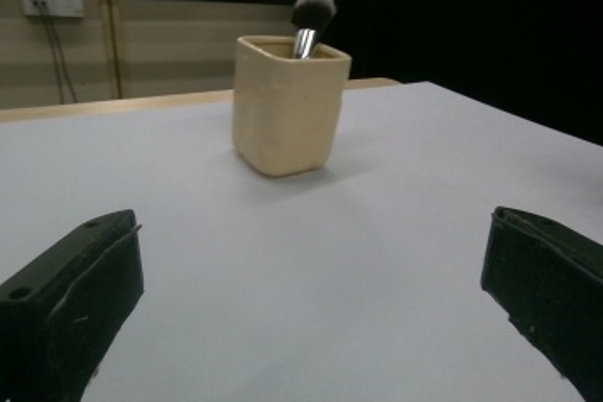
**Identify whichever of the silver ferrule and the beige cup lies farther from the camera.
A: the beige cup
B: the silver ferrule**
B

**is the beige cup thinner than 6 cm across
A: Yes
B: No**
B

